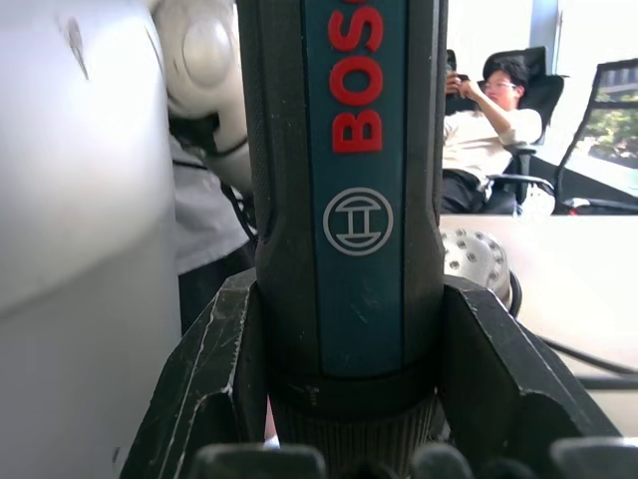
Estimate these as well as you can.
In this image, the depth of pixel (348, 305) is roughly 68 millimeters.
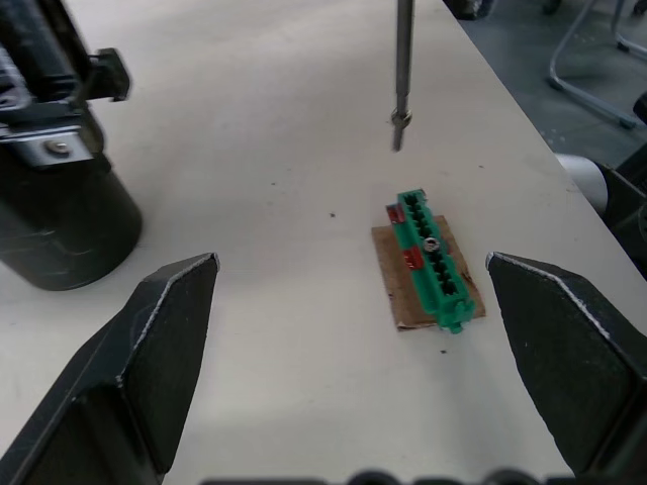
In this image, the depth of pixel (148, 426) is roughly 64 millimeters.
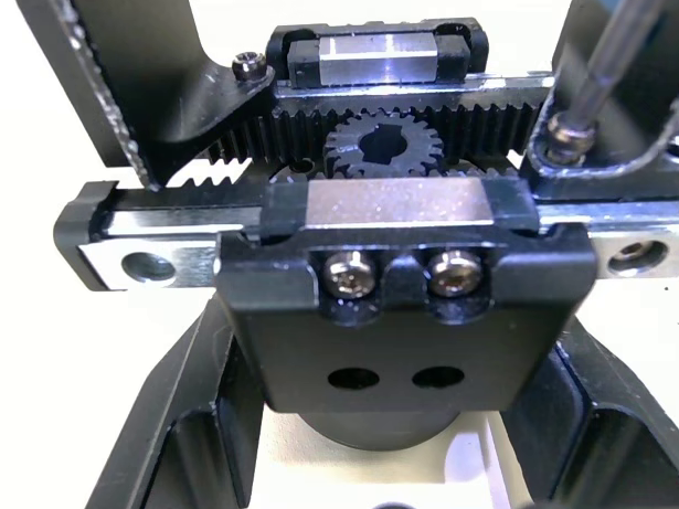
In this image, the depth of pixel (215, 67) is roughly 66 millimeters.
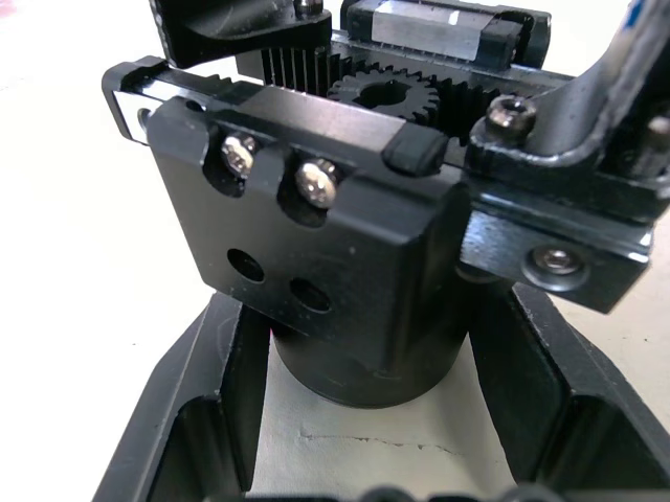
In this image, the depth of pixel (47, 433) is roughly 87 millimeters.
